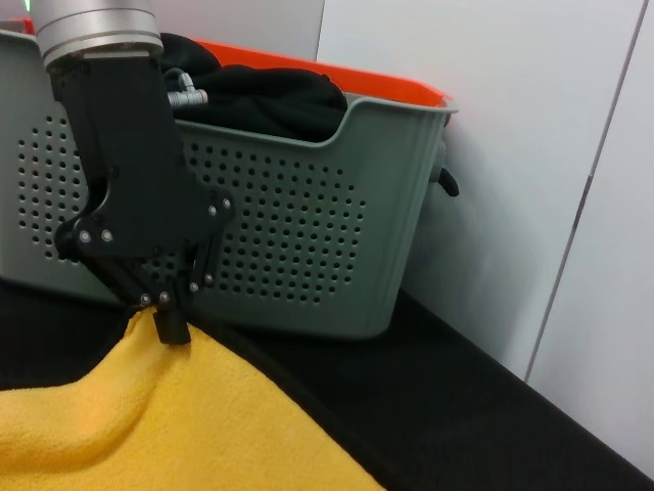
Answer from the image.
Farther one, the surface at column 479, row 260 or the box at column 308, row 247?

surface at column 479, row 260

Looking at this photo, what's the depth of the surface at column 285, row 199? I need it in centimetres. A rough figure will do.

44

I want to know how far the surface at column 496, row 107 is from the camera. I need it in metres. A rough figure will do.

0.57

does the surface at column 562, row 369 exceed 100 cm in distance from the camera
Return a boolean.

false

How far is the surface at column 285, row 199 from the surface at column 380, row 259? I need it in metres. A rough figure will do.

0.09

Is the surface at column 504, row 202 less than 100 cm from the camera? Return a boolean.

true

